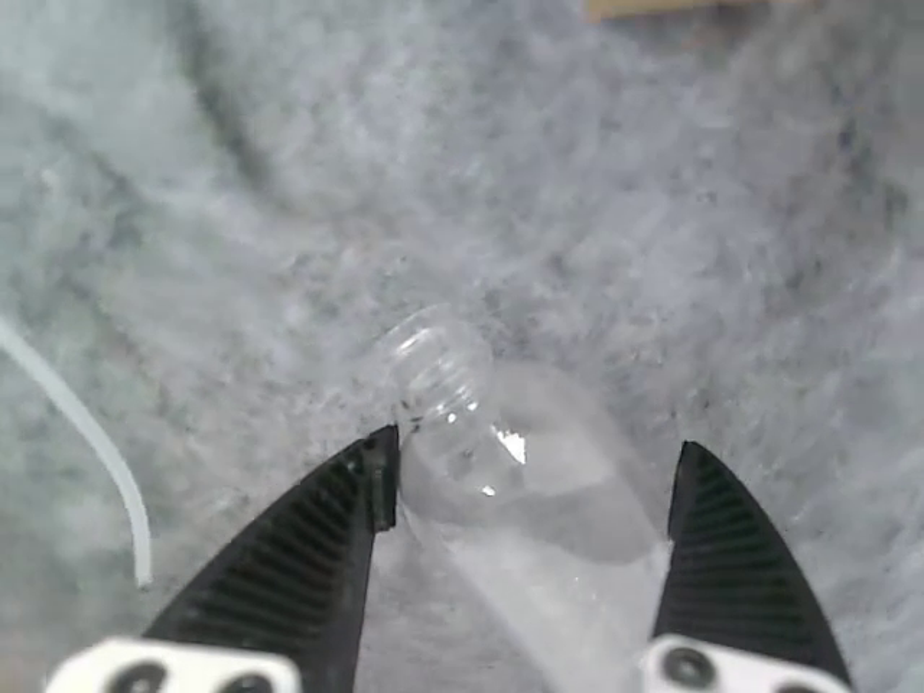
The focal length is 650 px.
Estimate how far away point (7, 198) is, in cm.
11.7
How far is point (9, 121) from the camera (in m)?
0.113
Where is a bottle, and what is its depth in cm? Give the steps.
Position in the image: (514, 484)
Endpoints: (451, 563), (608, 420)
Span in pixels = sqrt((608 - 451)**2 + (563 - 420)**2) = 212 px
Real span ~ 4.7 cm
Distance from the camera = focal length * real span / span in pixels = 650 * 4.7 / 212 = 14.4 cm
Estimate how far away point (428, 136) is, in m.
0.119
